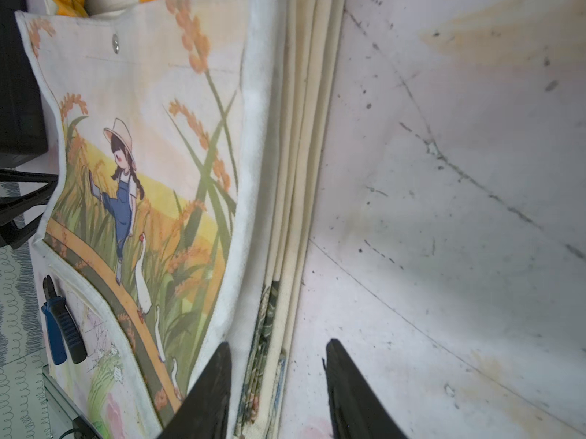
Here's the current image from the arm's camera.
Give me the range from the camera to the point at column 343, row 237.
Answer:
13.5 cm.
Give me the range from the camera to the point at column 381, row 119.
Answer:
Roughly 11.8 cm.
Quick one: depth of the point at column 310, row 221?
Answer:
14.1 cm, roughly.
